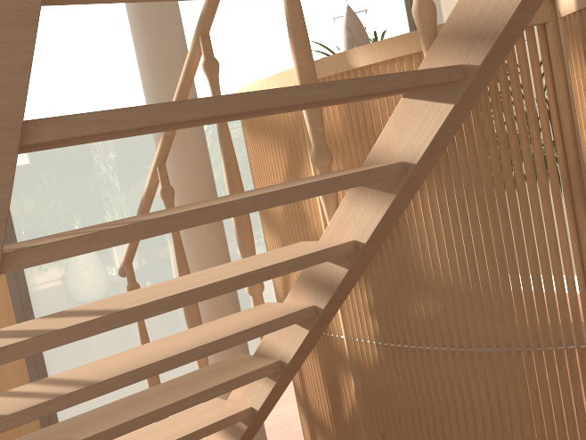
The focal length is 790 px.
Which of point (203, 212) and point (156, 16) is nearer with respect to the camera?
point (203, 212)

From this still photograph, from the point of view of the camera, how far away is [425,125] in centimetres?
161

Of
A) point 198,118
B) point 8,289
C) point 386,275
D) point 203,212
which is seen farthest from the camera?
point 8,289

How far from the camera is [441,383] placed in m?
2.00

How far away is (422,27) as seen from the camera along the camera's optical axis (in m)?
1.58

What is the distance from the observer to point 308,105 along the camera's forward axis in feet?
4.51

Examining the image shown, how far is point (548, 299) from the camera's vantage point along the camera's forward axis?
178 centimetres

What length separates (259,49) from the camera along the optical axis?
5.45 m

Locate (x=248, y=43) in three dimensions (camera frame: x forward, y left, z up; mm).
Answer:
(5402, 298, 1205)

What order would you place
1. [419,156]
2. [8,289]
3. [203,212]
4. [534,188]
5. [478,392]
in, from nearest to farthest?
[203,212]
[419,156]
[534,188]
[478,392]
[8,289]

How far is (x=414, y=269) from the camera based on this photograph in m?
1.99

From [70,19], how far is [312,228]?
2.98 meters

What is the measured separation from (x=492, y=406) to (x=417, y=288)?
13.5 inches

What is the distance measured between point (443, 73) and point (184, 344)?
902 millimetres

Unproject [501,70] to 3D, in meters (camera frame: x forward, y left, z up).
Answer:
(1.74, -0.47, 0.33)

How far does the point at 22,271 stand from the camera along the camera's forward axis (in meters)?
4.45

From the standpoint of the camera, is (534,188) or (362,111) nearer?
(534,188)

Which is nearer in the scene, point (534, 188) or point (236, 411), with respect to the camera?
point (534, 188)

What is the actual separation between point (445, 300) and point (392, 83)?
737 millimetres

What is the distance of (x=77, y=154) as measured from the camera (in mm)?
4673

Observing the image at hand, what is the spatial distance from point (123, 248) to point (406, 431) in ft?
9.92

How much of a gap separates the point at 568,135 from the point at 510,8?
0.42m

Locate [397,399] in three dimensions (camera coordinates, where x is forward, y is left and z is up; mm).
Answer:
(2138, -285, -488)
